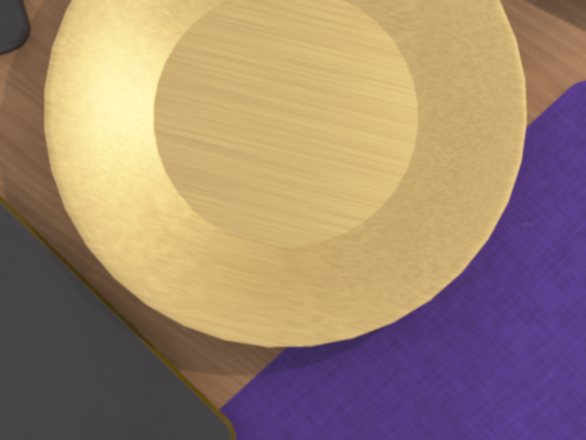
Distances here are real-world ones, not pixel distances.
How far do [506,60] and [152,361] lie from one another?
0.641ft

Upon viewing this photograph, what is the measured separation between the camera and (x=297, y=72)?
562mm

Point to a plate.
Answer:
(285, 154)

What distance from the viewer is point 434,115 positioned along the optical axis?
1.827 feet

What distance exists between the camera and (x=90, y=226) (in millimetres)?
533

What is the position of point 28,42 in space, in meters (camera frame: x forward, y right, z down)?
(0.569, -0.116, -0.078)

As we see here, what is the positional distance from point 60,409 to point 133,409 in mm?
30

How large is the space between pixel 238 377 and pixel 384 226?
8.9 centimetres

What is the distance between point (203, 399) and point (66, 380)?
58 mm

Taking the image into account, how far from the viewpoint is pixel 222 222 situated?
553 mm

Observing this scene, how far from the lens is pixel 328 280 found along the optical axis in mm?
543

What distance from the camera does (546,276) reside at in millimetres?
554

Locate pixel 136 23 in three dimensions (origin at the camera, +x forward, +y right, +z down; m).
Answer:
(0.557, -0.067, -0.085)

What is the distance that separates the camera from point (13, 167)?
0.561 m

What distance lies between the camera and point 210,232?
21.72 inches
